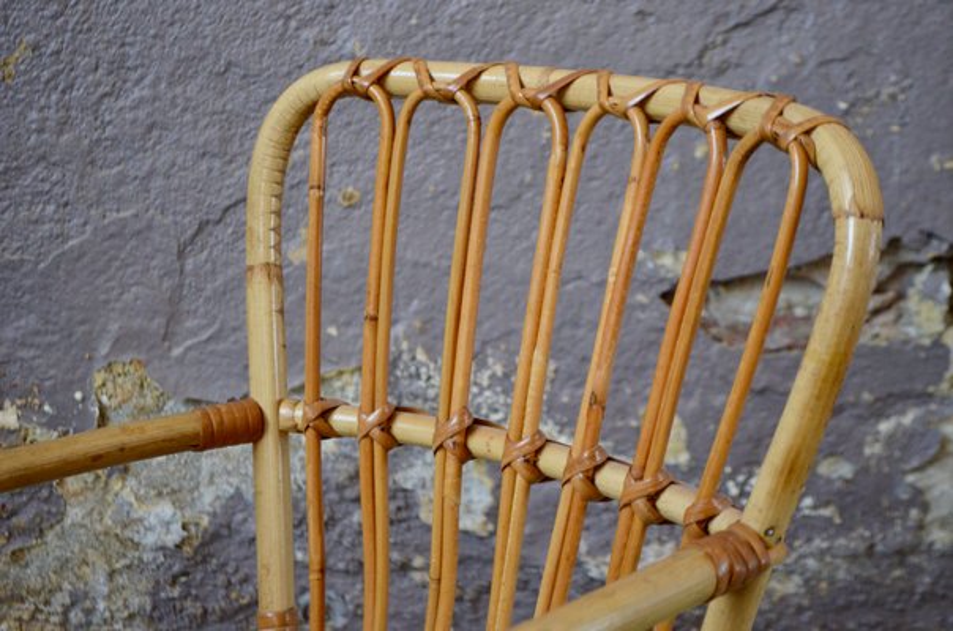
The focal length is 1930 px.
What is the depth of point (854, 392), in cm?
220.5
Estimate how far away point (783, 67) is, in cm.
211.4
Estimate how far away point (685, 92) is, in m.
1.463
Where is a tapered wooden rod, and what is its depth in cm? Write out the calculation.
Location: (494, 450)
Edges: (286, 399), (740, 513)
Size in the image = √((740 - 286)² + (513 - 399)²) = 468 px
Physical size ≈ 38.0 cm
Distance = focal length × physical size / size in the image = 1930 × 38.0 / 468 = 156.7 cm
